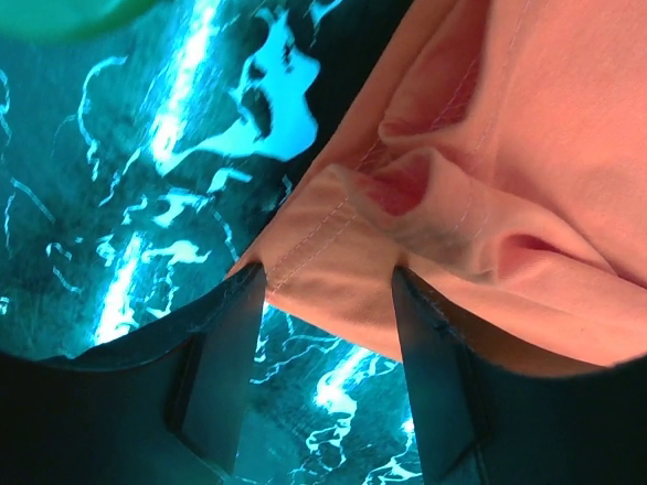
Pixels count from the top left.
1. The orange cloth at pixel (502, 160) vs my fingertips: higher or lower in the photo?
higher
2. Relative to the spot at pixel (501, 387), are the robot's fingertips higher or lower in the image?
higher
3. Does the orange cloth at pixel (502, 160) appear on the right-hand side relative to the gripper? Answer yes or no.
yes
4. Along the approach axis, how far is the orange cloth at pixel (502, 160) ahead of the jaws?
about 1.6 cm
